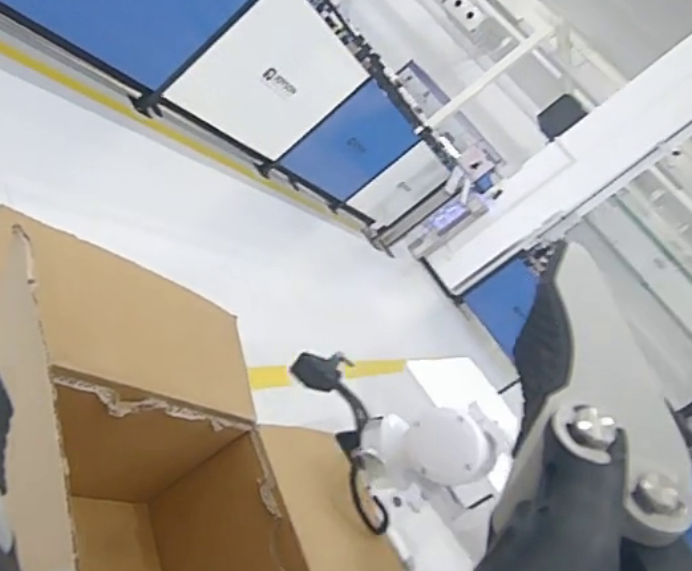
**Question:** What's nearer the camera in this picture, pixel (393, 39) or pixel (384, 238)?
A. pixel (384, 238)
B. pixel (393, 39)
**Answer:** A

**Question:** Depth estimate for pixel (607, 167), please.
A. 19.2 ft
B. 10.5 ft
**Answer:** A

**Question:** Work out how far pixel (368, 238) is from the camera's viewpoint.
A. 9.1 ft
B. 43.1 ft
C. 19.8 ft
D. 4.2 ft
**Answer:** C

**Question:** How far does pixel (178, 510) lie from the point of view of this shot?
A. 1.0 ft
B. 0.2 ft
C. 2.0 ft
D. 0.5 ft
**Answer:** C

